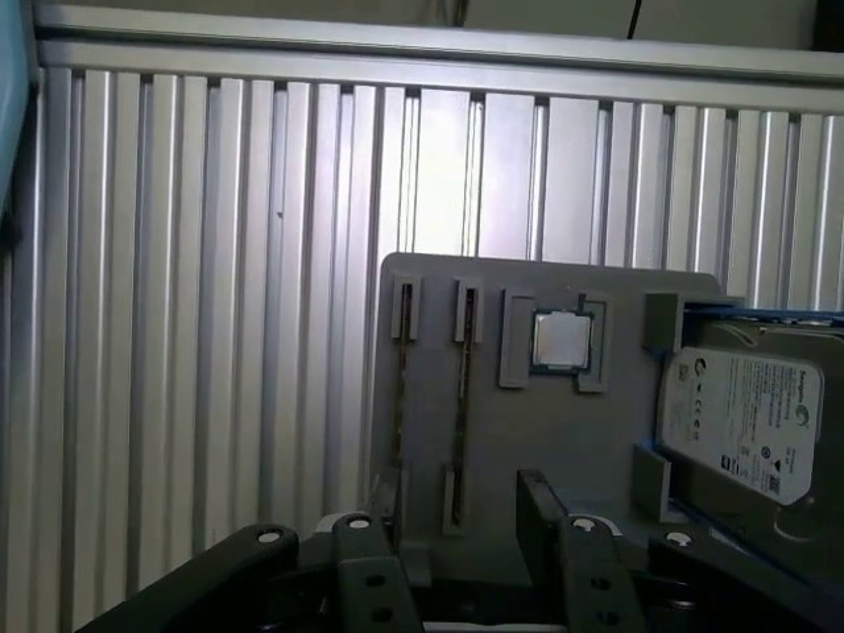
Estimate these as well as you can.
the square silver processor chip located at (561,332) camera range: 11.8 inches.
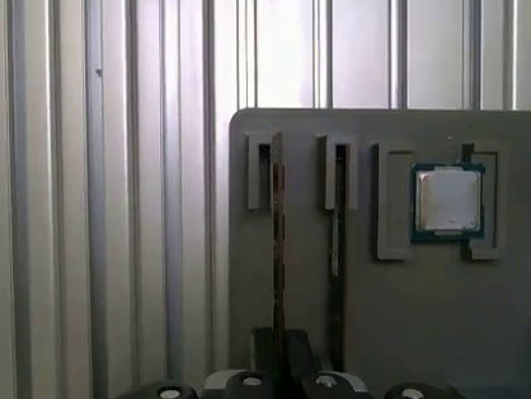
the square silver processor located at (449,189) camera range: 9.4 inches.
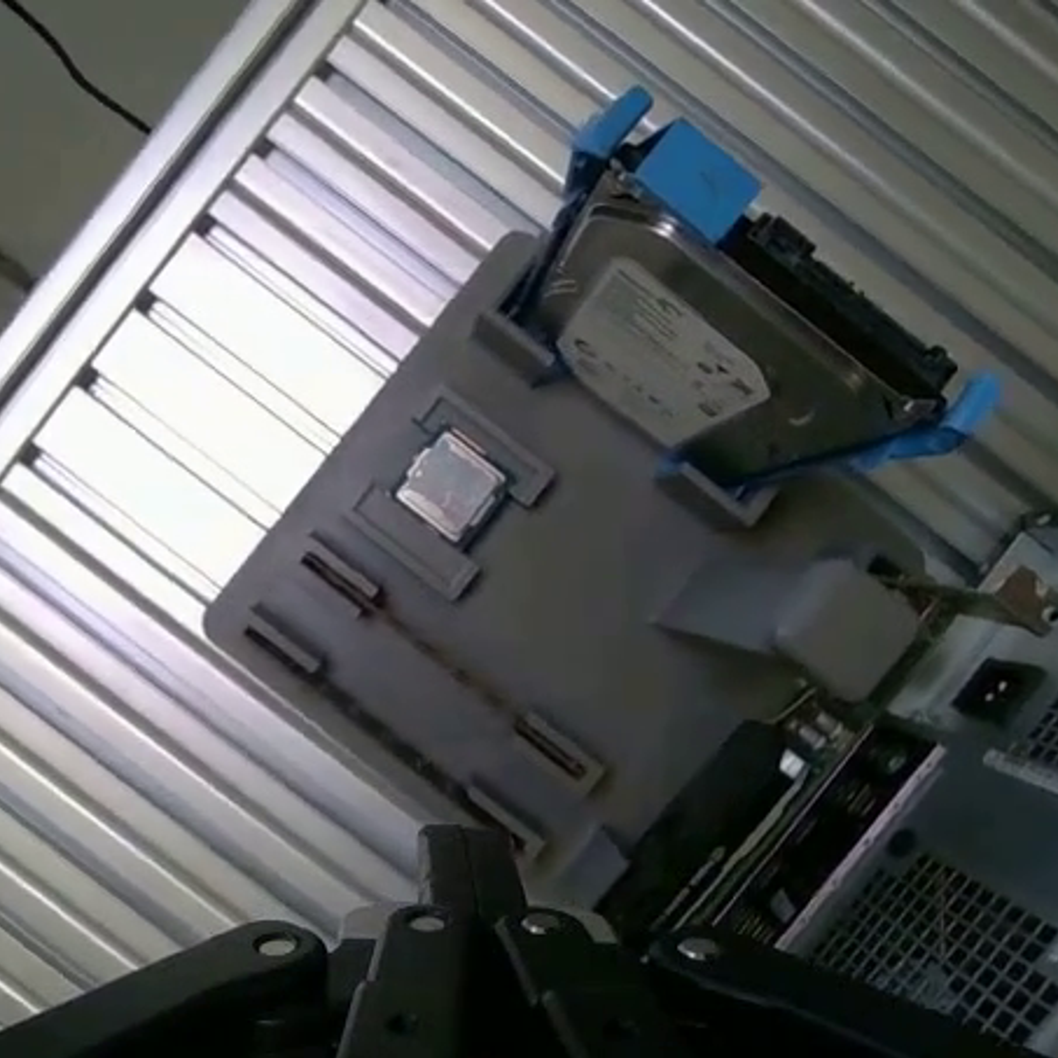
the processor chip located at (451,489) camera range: 13.9 inches.
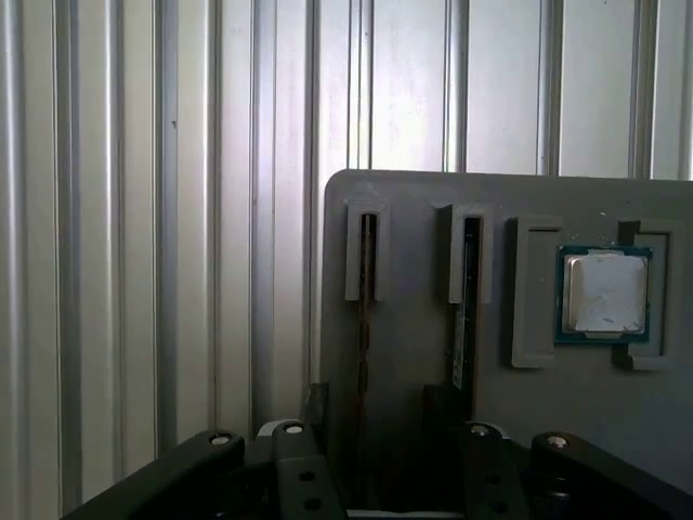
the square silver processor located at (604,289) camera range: 6.2 inches.
